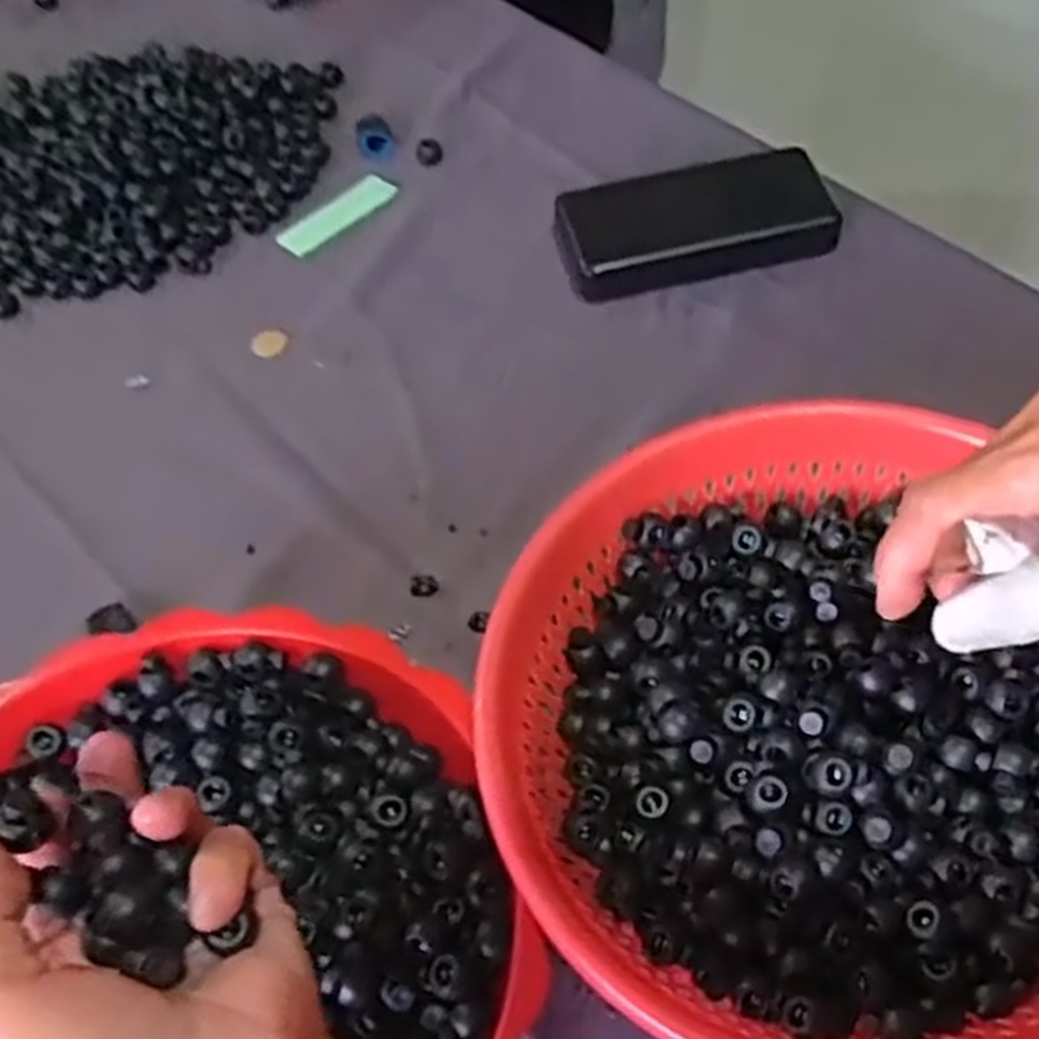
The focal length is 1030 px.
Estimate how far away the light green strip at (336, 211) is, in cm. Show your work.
Edges: (282, 250), (389, 181)
Physical size ≈ 7.9 cm
Size in the image = √((389 - 282)² + (250 - 181)²) = 127 px
Distance from the camera = focal length · physical size / size in the image = 1030 · 7.9 / 127 = 64.1 cm
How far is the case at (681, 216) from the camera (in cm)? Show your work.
Edges: (559, 252), (830, 195)
Physical size ≈ 16.2 cm
Size in the image = √((830 - 559)² + (252 - 195)²) = 277 px
Distance from the camera = focal length · physical size / size in the image = 1030 · 16.2 / 277 = 60.2 cm
